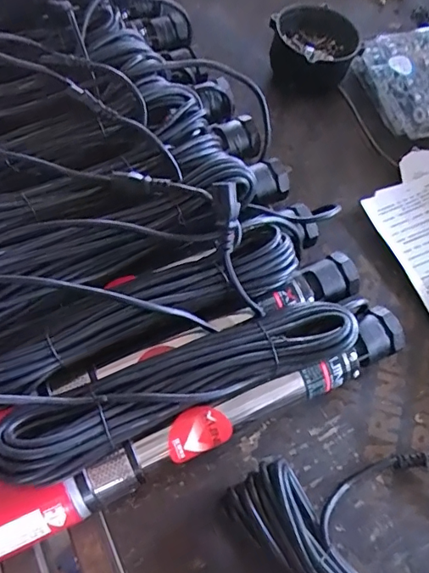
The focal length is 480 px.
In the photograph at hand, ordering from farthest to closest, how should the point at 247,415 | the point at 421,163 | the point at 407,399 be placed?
1. the point at 421,163
2. the point at 407,399
3. the point at 247,415

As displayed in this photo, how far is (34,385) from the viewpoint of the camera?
17.16 inches

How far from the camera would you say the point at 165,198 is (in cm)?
50.6

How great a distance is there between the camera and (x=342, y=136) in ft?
2.28

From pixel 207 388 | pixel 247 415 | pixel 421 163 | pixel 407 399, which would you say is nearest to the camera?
pixel 207 388

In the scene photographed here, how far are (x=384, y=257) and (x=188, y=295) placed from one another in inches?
11.71

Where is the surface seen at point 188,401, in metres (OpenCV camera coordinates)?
(-0.023, 0.103, 0.433)

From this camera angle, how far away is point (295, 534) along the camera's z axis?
438 millimetres

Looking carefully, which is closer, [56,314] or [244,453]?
[56,314]

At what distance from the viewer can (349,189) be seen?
663 mm

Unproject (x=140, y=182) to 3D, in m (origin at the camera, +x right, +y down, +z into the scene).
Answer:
(-0.079, -0.110, 0.508)

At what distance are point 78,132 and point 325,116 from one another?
0.36 metres

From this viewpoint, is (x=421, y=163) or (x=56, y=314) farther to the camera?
(x=421, y=163)

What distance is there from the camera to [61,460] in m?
0.39

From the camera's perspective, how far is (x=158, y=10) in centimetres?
74.4

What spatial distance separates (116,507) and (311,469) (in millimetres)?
205

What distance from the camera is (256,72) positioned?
0.75 metres

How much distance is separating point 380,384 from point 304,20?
560 mm

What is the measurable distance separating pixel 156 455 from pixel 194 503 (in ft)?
0.25

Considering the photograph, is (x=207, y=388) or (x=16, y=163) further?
(x=16, y=163)

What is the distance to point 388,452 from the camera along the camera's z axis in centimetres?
52.2

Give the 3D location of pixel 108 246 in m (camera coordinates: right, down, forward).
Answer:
(-0.110, -0.041, 0.491)

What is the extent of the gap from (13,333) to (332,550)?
1.183 ft
